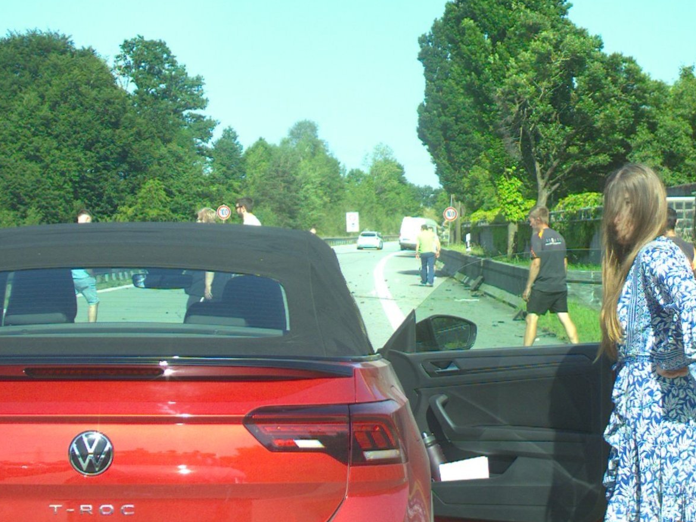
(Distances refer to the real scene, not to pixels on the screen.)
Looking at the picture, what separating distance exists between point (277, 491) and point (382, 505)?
0.27 m

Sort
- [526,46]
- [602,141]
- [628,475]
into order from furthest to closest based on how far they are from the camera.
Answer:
[526,46] > [602,141] > [628,475]

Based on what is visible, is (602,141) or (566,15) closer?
(602,141)

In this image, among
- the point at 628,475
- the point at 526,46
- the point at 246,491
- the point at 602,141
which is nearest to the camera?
the point at 246,491

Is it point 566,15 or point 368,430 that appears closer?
point 368,430

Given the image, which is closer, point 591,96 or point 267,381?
point 267,381

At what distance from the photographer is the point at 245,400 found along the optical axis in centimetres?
510

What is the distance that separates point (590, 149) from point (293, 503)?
5482 cm

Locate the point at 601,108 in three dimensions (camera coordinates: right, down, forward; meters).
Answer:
(6.33, -3.77, 51.09)

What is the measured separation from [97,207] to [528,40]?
36118 mm

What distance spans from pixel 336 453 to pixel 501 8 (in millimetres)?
57464

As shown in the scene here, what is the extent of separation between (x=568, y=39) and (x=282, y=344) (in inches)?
1851

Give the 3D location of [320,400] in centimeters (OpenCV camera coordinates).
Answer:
(-7, 35, 519)

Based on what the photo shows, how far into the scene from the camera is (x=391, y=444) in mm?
5245

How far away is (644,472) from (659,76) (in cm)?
4532

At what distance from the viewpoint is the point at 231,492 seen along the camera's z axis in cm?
509

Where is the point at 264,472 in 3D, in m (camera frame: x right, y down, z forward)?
(-0.21, 0.52, 5.10)

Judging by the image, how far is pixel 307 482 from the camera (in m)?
5.10

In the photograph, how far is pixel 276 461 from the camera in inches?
201

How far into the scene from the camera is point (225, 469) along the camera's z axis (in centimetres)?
540

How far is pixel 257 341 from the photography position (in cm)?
540

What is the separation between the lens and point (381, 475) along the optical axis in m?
5.19

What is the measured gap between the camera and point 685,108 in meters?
50.2
